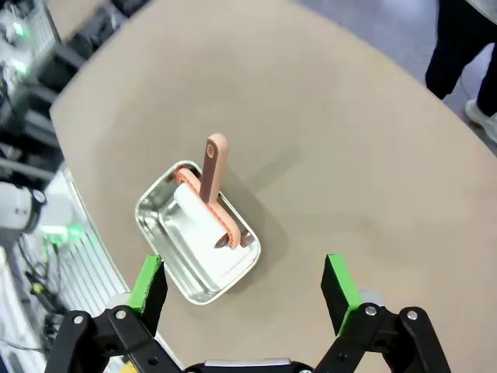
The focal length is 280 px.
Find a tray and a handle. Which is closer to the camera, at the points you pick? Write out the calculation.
Tray: at (203, 272), depth ≈ 41.2 cm
Handle: at (216, 148), depth ≈ 29.0 cm
Compare the depths: 29.0 < 41.2
Closer: handle
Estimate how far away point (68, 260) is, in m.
0.682
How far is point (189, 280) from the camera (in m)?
0.393
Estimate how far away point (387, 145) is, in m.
0.375
